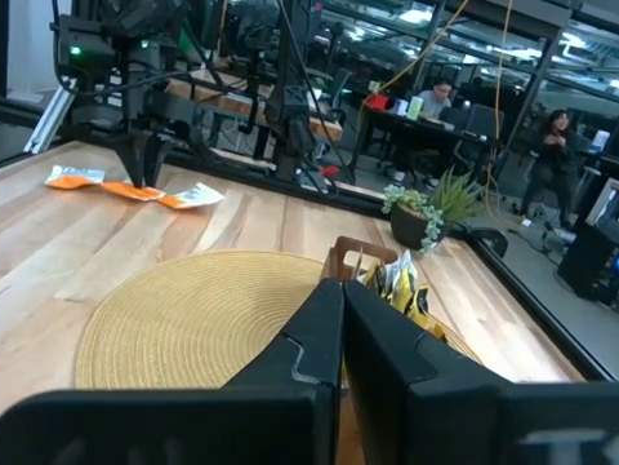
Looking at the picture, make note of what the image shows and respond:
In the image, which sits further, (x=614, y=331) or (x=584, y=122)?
(x=584, y=122)

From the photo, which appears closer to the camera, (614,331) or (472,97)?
(614,331)

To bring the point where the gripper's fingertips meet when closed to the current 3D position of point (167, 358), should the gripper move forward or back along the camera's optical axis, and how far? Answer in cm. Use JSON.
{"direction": "forward", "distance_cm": 19.6}

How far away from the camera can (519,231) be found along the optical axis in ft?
12.721

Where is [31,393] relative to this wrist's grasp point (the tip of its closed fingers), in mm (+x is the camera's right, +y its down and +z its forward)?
(-180, 80, 144)

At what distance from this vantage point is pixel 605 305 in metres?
3.034

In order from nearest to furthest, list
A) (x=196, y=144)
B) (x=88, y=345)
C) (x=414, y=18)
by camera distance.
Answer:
1. (x=88, y=345)
2. (x=196, y=144)
3. (x=414, y=18)

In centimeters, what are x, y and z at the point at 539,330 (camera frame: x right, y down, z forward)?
(29.1, 12.3, 52.7)

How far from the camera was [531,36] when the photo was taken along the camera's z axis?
12.308 feet

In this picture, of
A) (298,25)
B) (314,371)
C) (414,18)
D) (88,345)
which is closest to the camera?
(314,371)

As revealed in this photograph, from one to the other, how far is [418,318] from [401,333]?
0.775ft

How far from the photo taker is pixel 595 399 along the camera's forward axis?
3.5 cm

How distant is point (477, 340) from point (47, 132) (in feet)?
2.191

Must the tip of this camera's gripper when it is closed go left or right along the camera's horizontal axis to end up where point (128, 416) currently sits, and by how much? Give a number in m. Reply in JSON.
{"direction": "left", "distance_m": 0.025}

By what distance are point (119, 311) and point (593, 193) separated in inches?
162.47

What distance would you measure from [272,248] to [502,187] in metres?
3.990

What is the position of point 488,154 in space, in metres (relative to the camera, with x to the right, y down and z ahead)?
(1.623, -0.710, 3.802)

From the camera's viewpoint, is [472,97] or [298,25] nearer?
[298,25]

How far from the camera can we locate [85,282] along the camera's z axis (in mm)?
367

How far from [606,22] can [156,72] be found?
4.564 meters

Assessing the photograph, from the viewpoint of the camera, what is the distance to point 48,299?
33.5 centimetres

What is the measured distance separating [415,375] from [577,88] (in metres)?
4.716

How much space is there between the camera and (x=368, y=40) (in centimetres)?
374.7

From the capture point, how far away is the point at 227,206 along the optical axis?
2.037 ft

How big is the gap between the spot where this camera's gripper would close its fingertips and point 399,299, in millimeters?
213

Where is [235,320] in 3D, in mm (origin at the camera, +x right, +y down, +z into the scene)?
(-65, 78, 369)

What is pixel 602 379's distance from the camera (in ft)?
1.438
